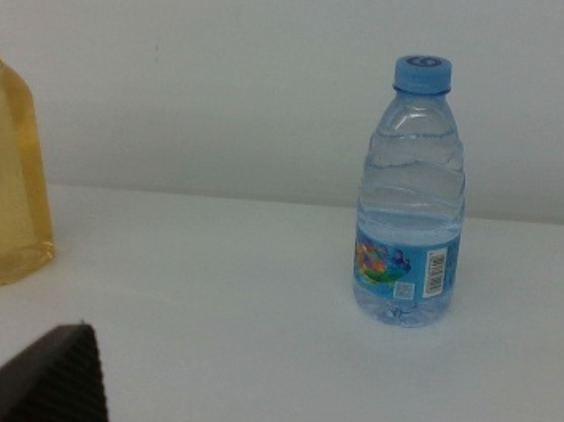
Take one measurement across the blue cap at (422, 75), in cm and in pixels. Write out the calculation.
Real size ≈ 3.2 cm
Endpoints: (395, 75), (450, 75)
Size in the image = 450 - 395 = 55 px
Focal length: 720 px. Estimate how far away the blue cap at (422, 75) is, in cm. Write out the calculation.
Distance = focal length · real size / size in the image = 720 · 3.2 / 55 = 41.9 cm
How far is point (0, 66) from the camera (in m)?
0.46
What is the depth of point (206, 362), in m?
0.43
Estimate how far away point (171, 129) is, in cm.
67.4
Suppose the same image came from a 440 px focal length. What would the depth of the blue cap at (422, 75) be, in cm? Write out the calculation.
Distance = focal length · real size / size in the image = 440 · 3.2 / 55 = 25.6 cm
